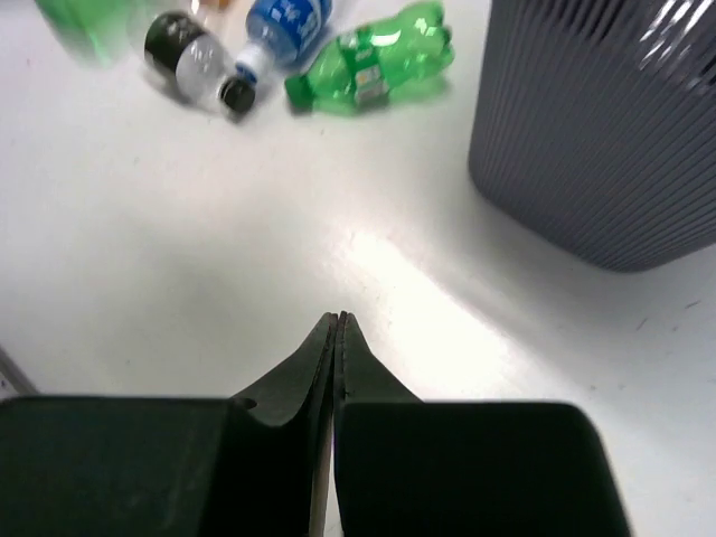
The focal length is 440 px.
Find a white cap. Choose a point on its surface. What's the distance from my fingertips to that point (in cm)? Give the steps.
Where the fingertips would meet: at (339, 324), depth ≈ 14.9 cm
White cap: at (254, 60), depth ≈ 41.0 cm
Forward = object depth − fingertip depth = 41.0 − 14.9 = 26.1 cm
Right of the fingertips ≈ -9.2 cm
Down from the fingertips ≈ -21.8 cm
Straight-line distance = √(forward² + right² + down²) = √(26.1² + (-9.2)² + (-21.8)²) = 35.2 cm
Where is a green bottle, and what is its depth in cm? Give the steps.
Position in the image: (359, 72)
Edge pixels: (290, 101), (449, 31)
Apparent size = √((449 − 290)² + (101 − 31)²) = 174 px
Real size ≈ 15.9 cm
Distance from the camera = focal length × real size / apparent size = 440 × 15.9 / 174 = 40.2 cm
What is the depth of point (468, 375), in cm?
34.7
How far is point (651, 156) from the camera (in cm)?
23.2
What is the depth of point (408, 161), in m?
0.41
